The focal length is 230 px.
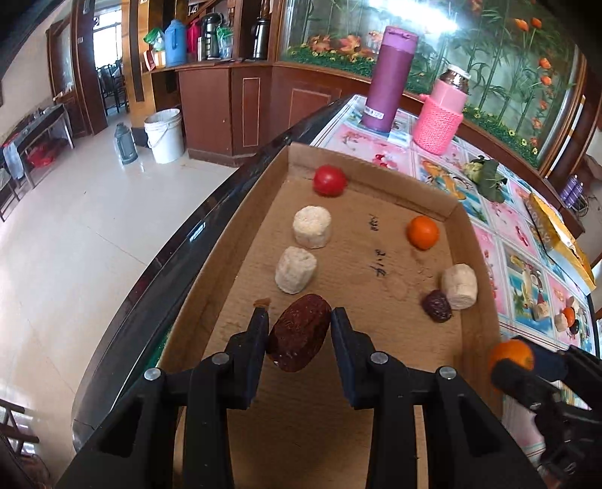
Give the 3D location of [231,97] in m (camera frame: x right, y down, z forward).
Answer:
(-0.399, -0.911, 1.088)

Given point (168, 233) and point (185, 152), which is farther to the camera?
point (185, 152)

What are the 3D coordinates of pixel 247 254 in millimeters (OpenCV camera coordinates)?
(-41, 1, 175)

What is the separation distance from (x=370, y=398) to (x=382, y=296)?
0.362 feet

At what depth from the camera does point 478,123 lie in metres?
0.852

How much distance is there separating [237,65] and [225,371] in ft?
4.629

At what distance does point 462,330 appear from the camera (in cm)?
15.5

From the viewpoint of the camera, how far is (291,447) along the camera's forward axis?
99mm

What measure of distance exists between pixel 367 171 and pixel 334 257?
10.5 centimetres

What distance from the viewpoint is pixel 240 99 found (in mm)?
1120

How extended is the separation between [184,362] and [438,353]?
17.4 centimetres

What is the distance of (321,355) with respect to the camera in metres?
0.136

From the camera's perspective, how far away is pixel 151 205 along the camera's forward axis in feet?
3.994

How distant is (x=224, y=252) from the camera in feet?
0.468

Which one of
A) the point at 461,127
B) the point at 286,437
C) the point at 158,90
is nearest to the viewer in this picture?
the point at 286,437

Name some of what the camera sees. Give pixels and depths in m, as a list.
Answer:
- red tomato (330,181): 0.213 m
- dark red date (299,333): 0.106 m
- cardboard tray (332,439): 0.104 m
- smaller dark date (437,306): 0.151 m

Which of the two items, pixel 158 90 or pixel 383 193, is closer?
pixel 383 193

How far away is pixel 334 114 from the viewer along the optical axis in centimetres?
37.0
